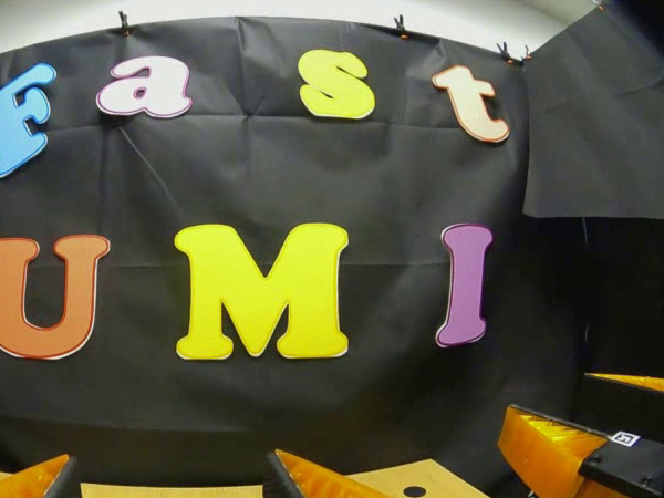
The camera sees the point at (327,394) at a depth of 25.4 inches.
The camera is separated from the point at (44,113) by 19.4 inches.
Depth comparison of the point at (92,192) and the point at (394,107): the farther is the point at (394,107).
